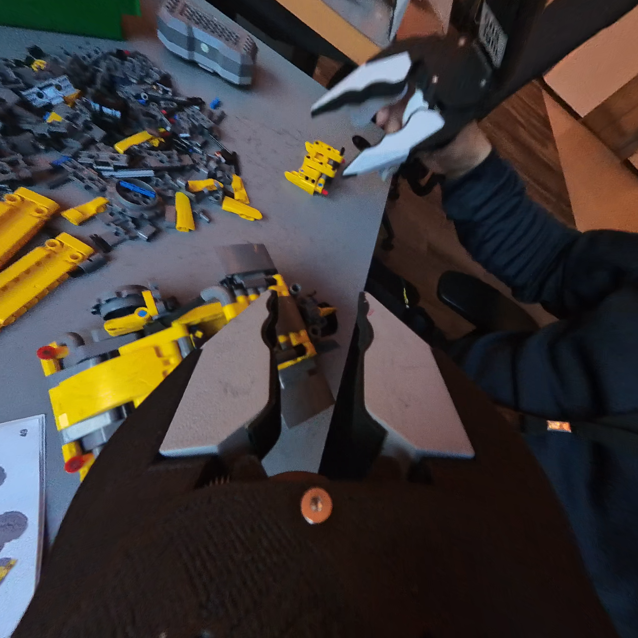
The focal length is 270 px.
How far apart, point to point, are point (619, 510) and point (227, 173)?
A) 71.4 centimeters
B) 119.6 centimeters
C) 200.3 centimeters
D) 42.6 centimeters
D) 42.6 centimeters
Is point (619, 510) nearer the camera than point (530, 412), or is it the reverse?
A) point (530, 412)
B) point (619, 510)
B) point (619, 510)
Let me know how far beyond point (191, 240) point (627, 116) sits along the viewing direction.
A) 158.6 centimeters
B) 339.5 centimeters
B) 339.5 centimeters
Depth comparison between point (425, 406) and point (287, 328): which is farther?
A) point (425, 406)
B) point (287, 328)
B) point (287, 328)
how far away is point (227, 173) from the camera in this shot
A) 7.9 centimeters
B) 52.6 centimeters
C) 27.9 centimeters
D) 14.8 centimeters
C) 27.9 centimeters
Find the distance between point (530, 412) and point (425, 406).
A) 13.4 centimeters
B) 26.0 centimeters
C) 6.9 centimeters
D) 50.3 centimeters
B) 26.0 centimeters
